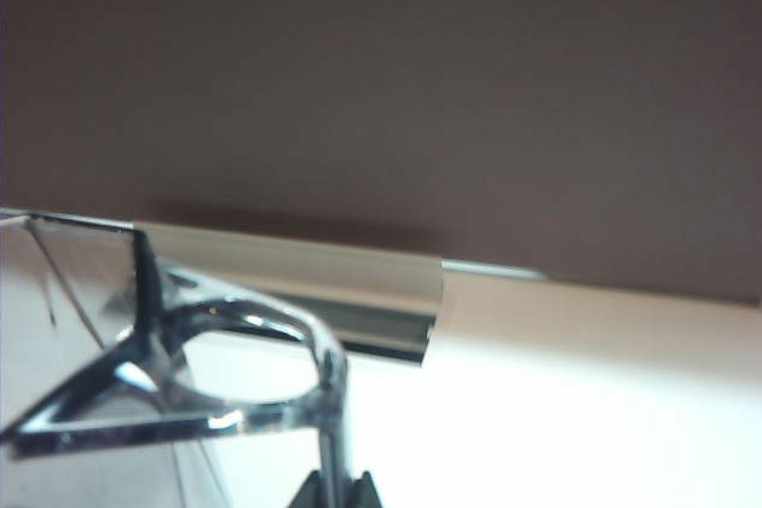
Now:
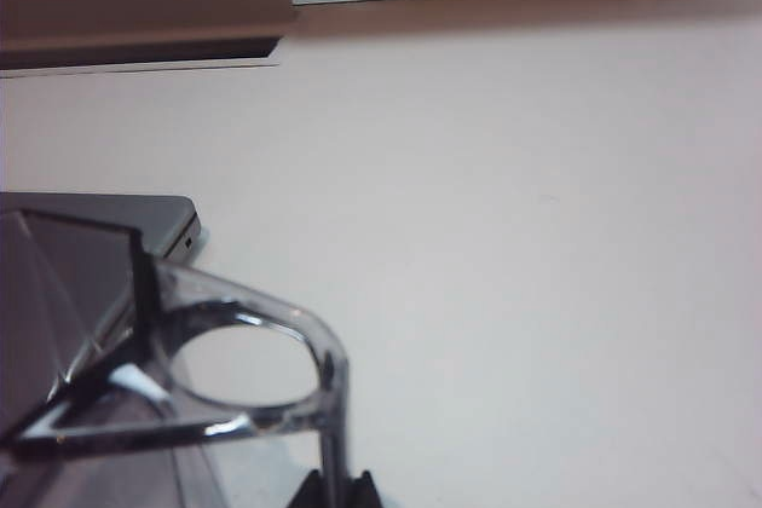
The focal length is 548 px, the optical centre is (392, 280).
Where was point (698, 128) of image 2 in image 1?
out of view
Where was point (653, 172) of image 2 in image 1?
out of view
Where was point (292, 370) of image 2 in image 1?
out of view
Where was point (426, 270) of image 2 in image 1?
out of view
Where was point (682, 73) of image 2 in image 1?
out of view
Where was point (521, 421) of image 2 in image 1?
out of view
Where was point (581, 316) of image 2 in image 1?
out of view
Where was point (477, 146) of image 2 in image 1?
out of view
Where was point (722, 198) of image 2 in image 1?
out of view
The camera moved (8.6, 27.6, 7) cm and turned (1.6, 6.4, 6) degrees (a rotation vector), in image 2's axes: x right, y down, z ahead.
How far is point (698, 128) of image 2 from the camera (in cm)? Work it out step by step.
Same point in image 1: out of view, so can't triangulate
Estimated depth ≈ 30.8 cm
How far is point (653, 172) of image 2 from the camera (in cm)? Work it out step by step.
Same point in image 1: out of view, so can't triangulate
Estimated depth ≈ 28.0 cm
